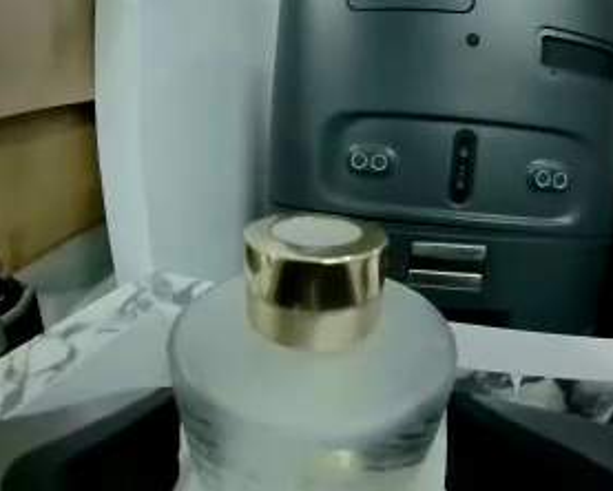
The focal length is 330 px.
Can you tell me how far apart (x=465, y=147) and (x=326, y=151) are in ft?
0.58

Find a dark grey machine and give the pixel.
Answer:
[459, 56]

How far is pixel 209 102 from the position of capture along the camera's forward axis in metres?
0.55

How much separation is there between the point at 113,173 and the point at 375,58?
1.288 ft

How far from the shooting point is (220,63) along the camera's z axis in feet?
1.80

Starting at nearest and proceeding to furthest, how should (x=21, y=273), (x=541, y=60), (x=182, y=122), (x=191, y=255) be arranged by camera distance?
1. (x=541, y=60)
2. (x=21, y=273)
3. (x=182, y=122)
4. (x=191, y=255)

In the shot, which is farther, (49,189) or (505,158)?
(49,189)

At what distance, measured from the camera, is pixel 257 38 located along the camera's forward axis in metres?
0.65

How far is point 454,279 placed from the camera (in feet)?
1.38

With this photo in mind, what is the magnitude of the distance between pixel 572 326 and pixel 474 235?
217mm

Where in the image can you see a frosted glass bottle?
[317, 419]

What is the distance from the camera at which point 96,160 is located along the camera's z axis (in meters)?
0.47

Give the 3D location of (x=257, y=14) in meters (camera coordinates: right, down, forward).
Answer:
(-0.106, -0.494, 0.627)

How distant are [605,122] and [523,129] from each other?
121 millimetres

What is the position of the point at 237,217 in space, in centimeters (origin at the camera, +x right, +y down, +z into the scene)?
(-14.8, -5.9, 71.1)

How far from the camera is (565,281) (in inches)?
15.25

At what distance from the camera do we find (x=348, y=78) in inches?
15.45

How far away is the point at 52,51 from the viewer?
0.34 meters

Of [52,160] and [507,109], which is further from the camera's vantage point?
[52,160]
